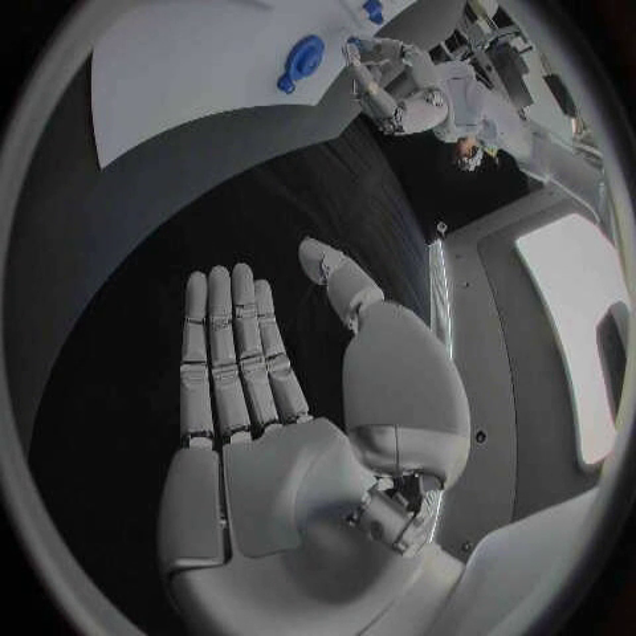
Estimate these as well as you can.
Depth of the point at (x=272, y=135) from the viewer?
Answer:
Around 27.6 centimetres.
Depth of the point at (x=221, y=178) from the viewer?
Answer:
Around 26.3 centimetres.
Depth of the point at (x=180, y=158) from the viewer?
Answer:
Around 14.5 centimetres.
